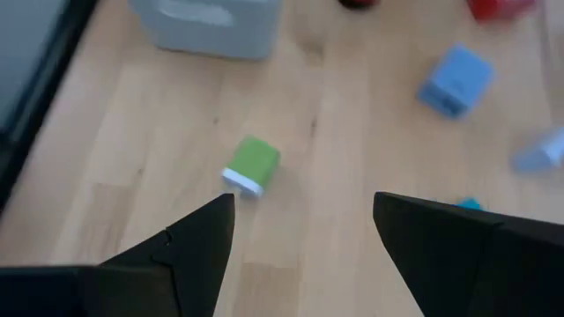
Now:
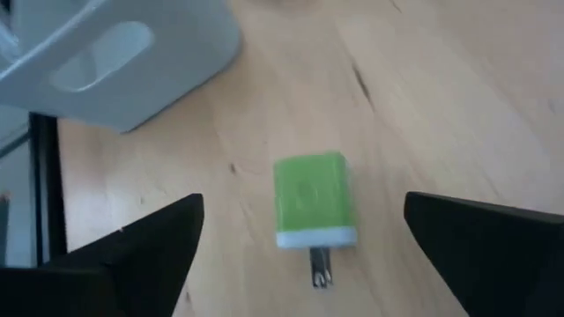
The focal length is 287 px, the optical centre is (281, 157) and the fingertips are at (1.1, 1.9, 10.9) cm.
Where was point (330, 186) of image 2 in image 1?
[265, 164]
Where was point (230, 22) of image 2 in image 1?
[271, 40]
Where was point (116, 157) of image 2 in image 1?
[136, 58]
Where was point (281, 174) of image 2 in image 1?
[247, 143]
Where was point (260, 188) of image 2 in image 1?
[225, 141]
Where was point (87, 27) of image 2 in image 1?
out of view
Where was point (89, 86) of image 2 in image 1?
[174, 17]
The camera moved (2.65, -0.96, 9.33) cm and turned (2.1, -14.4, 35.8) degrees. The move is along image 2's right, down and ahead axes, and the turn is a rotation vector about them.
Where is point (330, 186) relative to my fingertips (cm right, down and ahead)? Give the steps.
Same point in image 1: (265, 164)
Lens distortion: small
Corrected for the turn = (265, 164) rotated by (-2.1, 14.4, -35.8) degrees = (344, 160)
Parallax in y = 160 - 186 = -26 px
Pixels from centre = 160 - 157 = 3 px
Depth = (focal length × move down - pixels from centre × move ahead) / parallax = (287 × (-0.96) - 3 × 9.33) / (-26) = (-275.52 - 27.99) / (-26) = -303.51 / (-26) = 11.7 cm
Right of the camera = (x - centre x) × depth / focal length = (330 - 281) × 11.7 / 287 = 2.0 cm
Down from the camera = (y - centre y) × depth / focal length = (186 - 157) × 11.7 / 287 = 1.2 cm
Offset = (right, down, depth) - fingertips = (2.0, 1.2, 11.7) - (1.1, 1.9, 10.9) = (0.9, -0.7, 0.8) cm
Is that point where the fingertips would close? maybe
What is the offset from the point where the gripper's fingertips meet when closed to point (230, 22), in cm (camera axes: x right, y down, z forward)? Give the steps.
Same point in image 1: (271, 40)
Lens distortion: small
Corrected for the turn = (271, 40) rotated by (-2.1, 14.4, -35.8) degrees = (276, 58)
Parallax in x = 276 - 230 = 46 px
Pixels from centre = 276 - 281 = -5 px
Depth = (focal length × move right - pixels from centre × move ahead) / parallax = (287 × 2.65 - (-5) × 9.33) / 46 = (760.55 - (-46.65)) / 46 = 807.2 / 46 = 17.5 cm
Right of the camera = (x - centre x) × depth / focal length = (230 - 281) × 17.5 / 287 = -3.1 cm
Down from the camera = (y - centre y) × depth / focal length = (22 - 157) × 17.5 / 287 = -8.2 cm
Offset = (right, down, depth) - fingertips = (-3.1, -8.2, 17.5) - (1.1, 1.9, 10.9) = (-4.2, -10.1, 6.6) cm
Is that point where the fingertips would close? no
